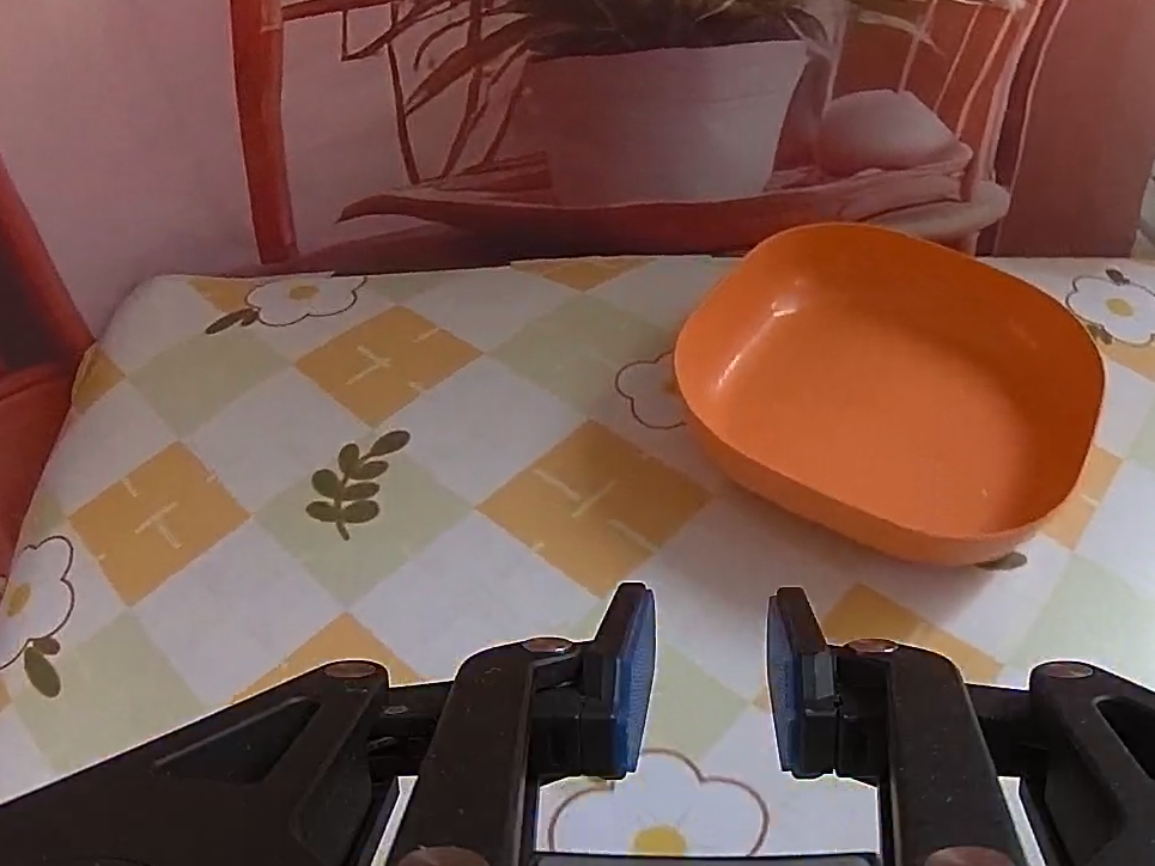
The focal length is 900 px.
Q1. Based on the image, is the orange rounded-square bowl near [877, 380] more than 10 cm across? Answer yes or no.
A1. yes

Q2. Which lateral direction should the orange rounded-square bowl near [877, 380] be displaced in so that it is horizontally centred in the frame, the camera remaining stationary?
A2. left

